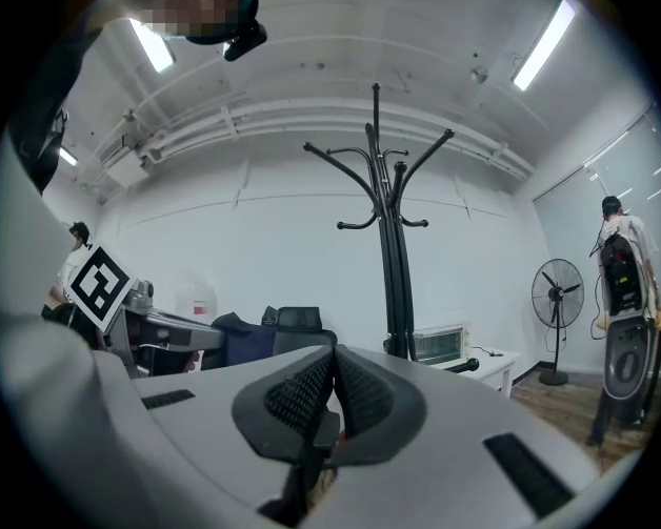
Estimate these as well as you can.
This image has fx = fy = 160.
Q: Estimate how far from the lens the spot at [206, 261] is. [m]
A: 1.28
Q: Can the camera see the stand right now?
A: yes
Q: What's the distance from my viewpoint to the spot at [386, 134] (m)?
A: 1.33
